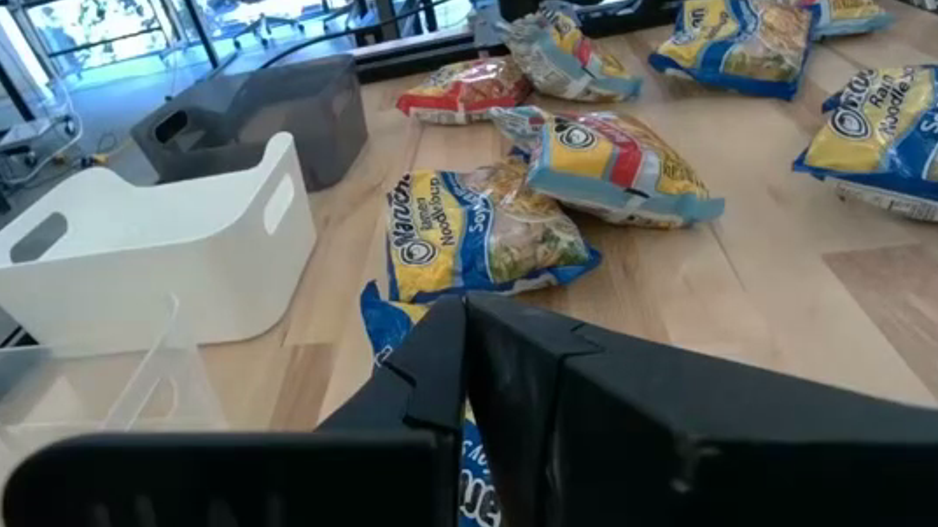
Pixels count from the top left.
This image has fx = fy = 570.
The side offset from the fingertips to the blue-trimmed Maruchan packet at (882, 153) works out to 252 mm to the right.
The forward offset of the blue-trimmed Maruchan packet at (882, 153) from the gripper's fingertips along the approach axis is 209 mm.
